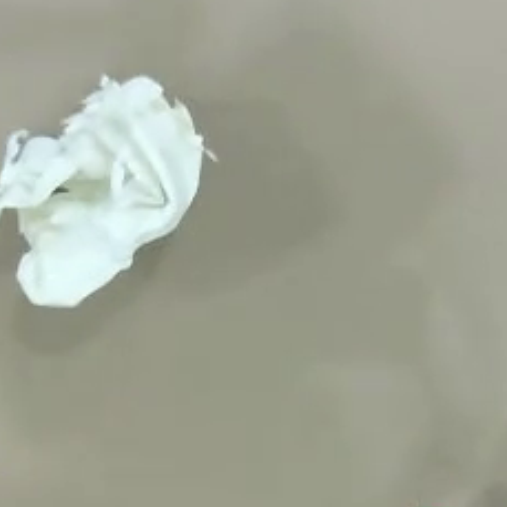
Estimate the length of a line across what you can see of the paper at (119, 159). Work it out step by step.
Real span ≈ 5.2 cm
Edges: (25, 239), (183, 106)
Apparent span = sqrt((183 - 25)^2 + (239 - 106)^2) = 207 px
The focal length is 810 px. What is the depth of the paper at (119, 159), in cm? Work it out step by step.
Depth = focal length * real span / apparent span = 810 * 5.2 / 207 = 20.3 cm
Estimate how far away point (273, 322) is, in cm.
23.7
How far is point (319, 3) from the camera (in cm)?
20.4
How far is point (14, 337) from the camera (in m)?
0.230
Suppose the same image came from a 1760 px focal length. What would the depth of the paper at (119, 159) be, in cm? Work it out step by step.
Depth = focal length * real span / apparent span = 1760 * 5.2 / 207 = 44.2 cm
